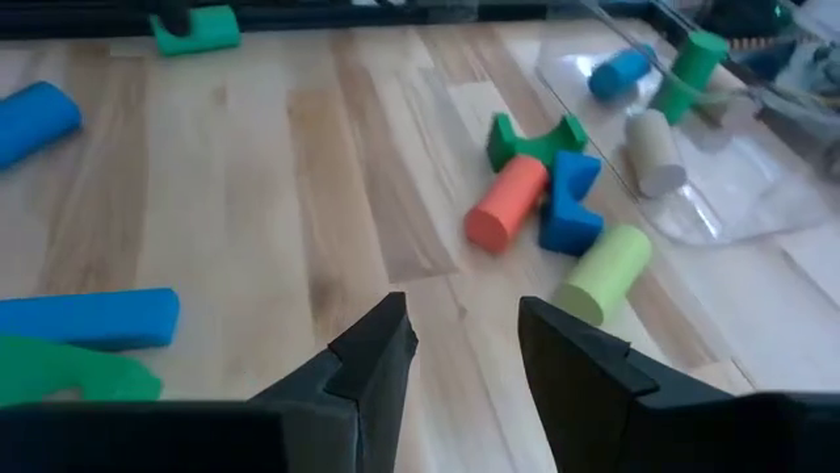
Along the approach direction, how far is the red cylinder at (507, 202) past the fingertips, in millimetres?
142 millimeters
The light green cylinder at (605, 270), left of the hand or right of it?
Right
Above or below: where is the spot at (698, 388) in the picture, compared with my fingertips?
Below
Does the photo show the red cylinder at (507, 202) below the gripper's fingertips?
No
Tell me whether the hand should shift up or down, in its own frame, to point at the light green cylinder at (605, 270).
Down
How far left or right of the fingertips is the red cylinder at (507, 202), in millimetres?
Right 35 millimeters
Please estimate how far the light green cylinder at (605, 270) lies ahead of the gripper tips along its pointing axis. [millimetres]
108 millimeters
